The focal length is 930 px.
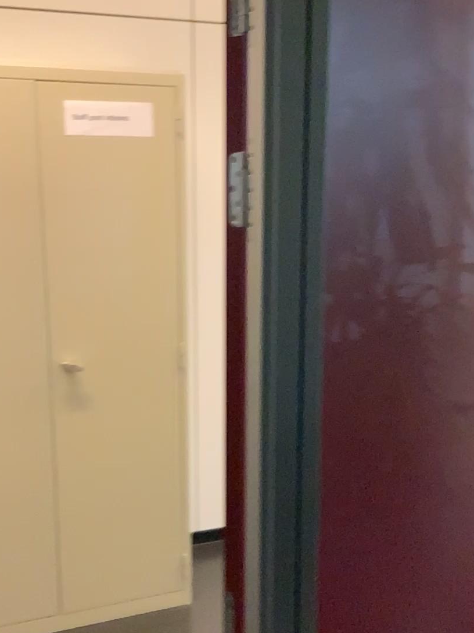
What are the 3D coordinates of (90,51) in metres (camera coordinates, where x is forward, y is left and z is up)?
(3.47, 0.53, 0.96)

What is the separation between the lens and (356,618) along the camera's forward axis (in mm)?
1970

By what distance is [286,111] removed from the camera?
58.0 inches

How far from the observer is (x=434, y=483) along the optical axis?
6.82 ft

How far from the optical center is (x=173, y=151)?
330 centimetres

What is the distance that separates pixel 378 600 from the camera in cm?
200

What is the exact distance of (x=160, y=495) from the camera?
3342 mm

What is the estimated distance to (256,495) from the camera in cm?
158

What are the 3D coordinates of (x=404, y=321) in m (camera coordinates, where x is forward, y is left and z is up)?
(1.94, -0.35, -0.01)

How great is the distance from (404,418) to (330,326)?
52 cm

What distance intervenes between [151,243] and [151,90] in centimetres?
50

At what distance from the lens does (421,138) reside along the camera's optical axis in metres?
1.91

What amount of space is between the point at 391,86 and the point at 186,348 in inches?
82.4

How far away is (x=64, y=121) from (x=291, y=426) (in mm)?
1719

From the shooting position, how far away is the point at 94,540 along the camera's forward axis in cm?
325

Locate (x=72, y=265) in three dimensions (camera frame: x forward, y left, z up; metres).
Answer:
(3.07, 0.54, 0.17)
